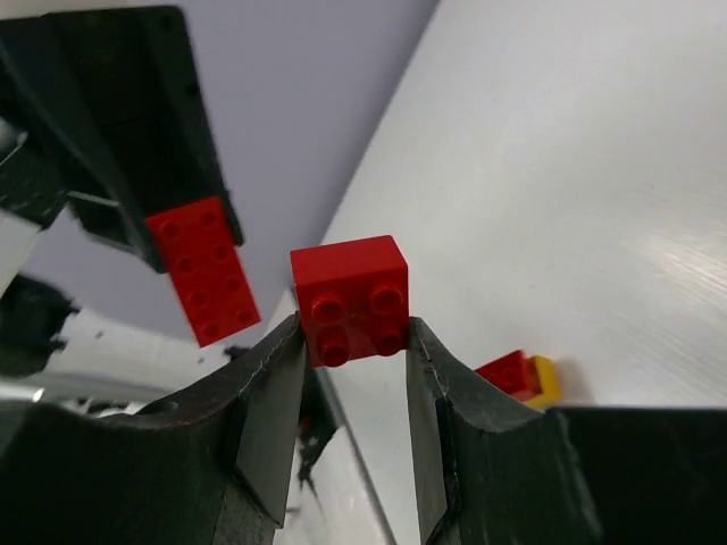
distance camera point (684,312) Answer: 27.3 cm
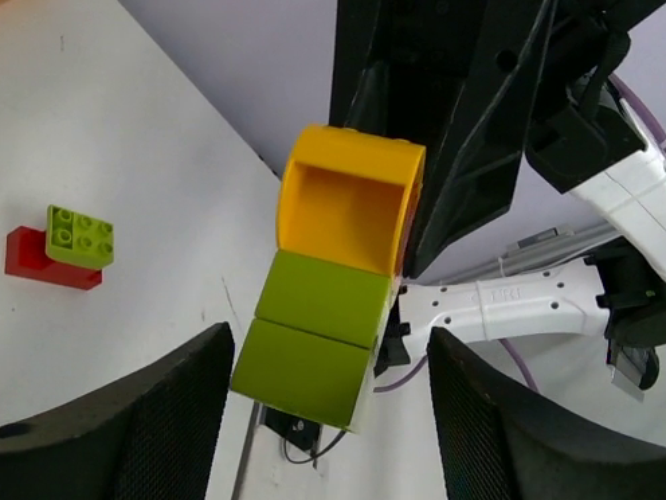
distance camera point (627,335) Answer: 47.5 cm
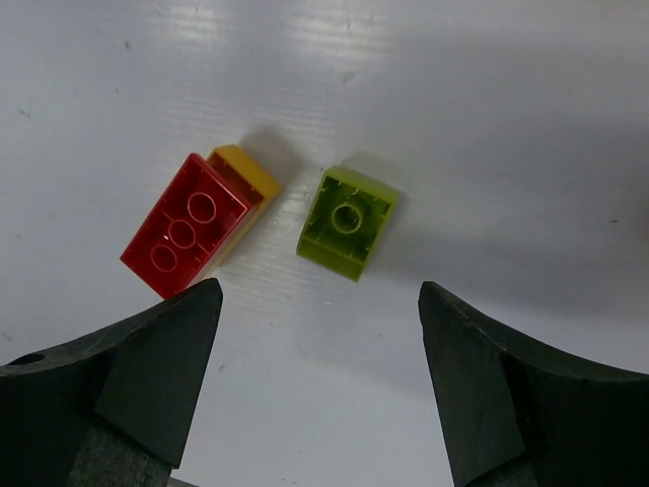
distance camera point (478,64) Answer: 15.3 cm
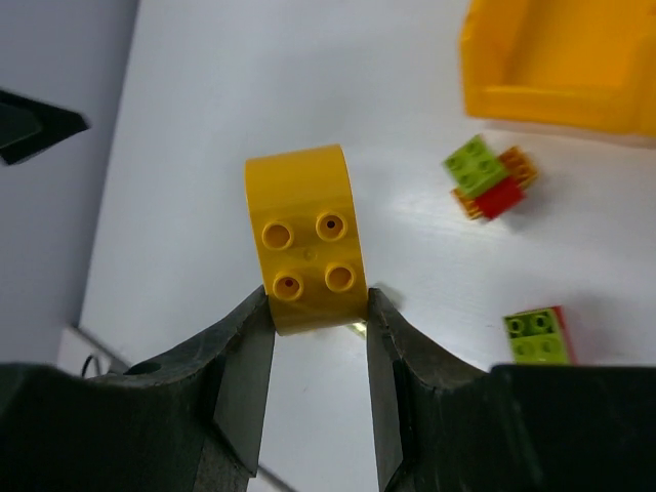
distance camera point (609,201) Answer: 29.1 cm
